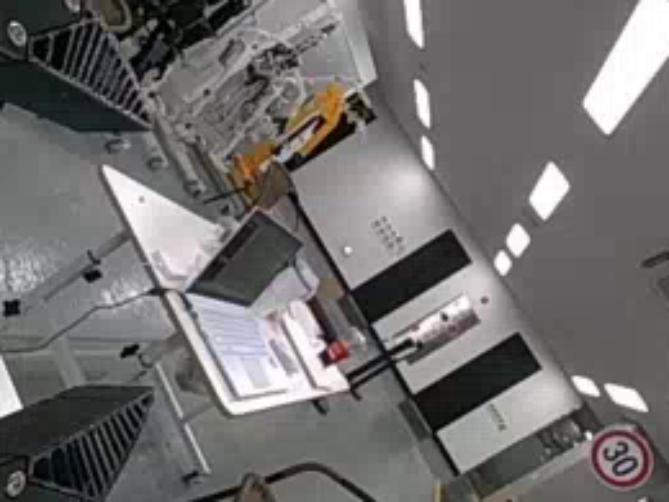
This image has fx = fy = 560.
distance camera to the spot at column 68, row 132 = 3.1 m
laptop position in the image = column 248, row 258
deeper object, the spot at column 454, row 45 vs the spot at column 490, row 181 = the spot at column 490, row 181
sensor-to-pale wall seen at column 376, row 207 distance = 9.4 m
